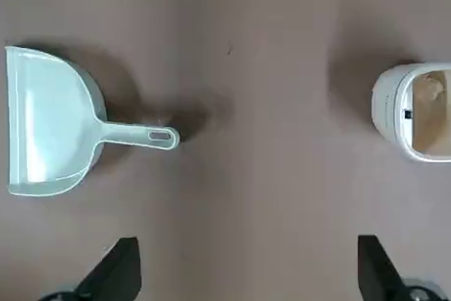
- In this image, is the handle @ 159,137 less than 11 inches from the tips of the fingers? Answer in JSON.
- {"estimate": false}
